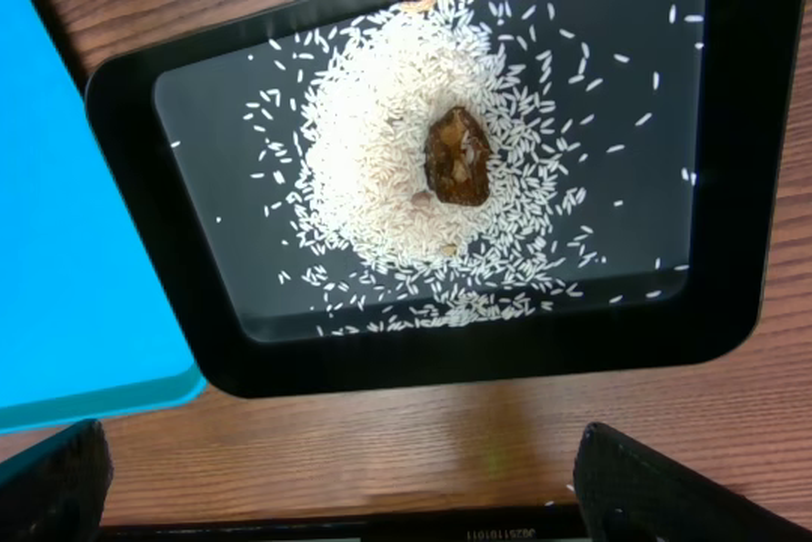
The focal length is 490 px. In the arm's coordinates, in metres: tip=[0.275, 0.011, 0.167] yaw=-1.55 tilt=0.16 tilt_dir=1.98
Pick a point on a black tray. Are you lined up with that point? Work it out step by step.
Black tray: pixel (680, 330)
Where the gripper would land: (394, 180)
Gap right in the picture ≈ 0.148 m
Gap up in the picture ≈ -0.063 m
Picture right, in the arm's axes = (cos(yaw), sin(yaw)) = (cos(-1.55), sin(-1.55)) = (0.021, -1.000)
Picture up, in the arm's axes = (-sin(yaw), cos(yaw)) = (1.000, 0.021)
Move = gap right × picture right + gap up × picture up = 0.148 × (0.021, -1.000) + (-0.063) × (1.000, 0.021) = (-0.060, -0.149) m
New position = tip + move = (0.275, 0.011) + (-0.060, -0.149) = (0.215, -0.138) m
Length of the move = √((-0.060)² + (-0.149)²) = 0.161 m
Lined up (within 0.02 m)? 0.161 ≥ 0.02, so no
